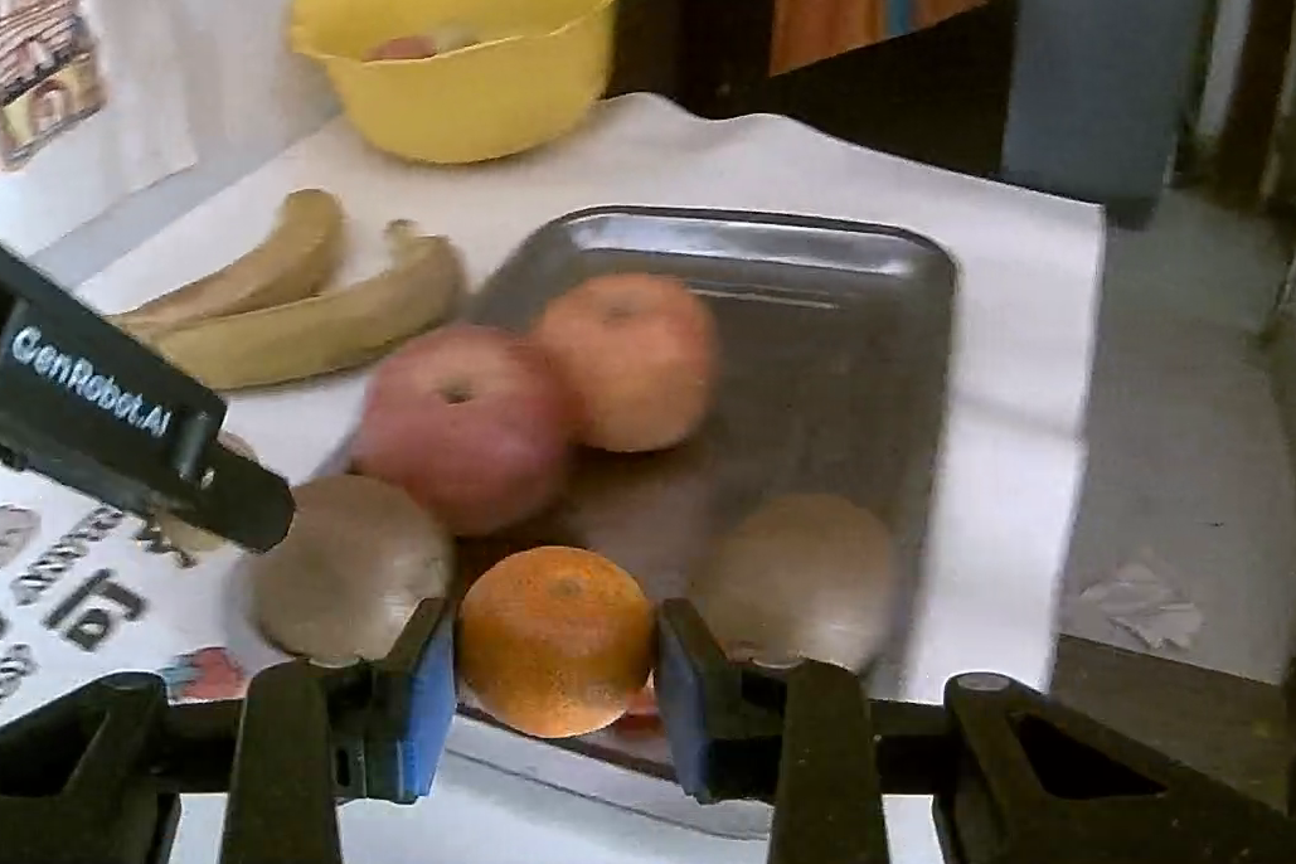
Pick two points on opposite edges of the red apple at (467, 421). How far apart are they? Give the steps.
Physical size: about 7.1 cm
Edges: (380, 365), (563, 484)
Size in pixels = sqrt((563 - 380)^2 + (484 - 365)^2) = 218 px
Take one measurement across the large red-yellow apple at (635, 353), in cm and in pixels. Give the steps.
Physical size: about 6.5 cm
Edges: (598, 276), (678, 442)
Size in pixels = sqrt((678 - 598)^2 + (442 - 276)^2) = 184 px
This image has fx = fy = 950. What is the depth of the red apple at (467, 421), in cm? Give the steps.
Distance = focal length * physical size / size in pixels = 950 * 7.1 / 218 = 30.9 cm
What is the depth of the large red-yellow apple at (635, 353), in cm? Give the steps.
Distance = focal length * physical size / size in pixels = 950 * 6.5 / 184 = 33.6 cm
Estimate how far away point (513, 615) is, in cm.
13.0
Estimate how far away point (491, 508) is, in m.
0.290
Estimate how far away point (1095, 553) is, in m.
1.073
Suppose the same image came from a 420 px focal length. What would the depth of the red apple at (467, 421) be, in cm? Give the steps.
Distance = focal length * physical size / size in pixels = 420 * 7.1 / 218 = 13.7 cm
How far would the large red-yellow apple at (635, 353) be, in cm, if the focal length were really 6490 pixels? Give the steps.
Distance = focal length * physical size / size in pixels = 6490 * 6.5 / 184 = 229.3 cm
